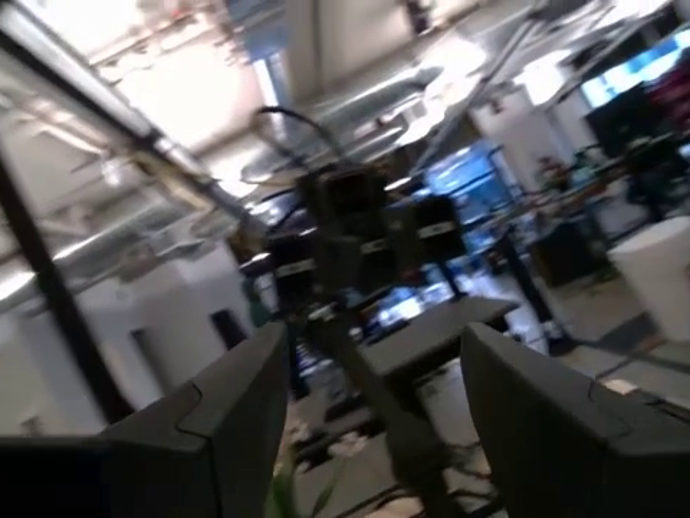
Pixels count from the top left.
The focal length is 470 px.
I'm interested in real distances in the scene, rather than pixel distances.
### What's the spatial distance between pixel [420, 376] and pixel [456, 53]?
~442.7cm

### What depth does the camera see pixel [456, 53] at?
~480.5cm

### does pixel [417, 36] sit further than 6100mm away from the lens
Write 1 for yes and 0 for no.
0

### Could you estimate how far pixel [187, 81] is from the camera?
~316.6cm

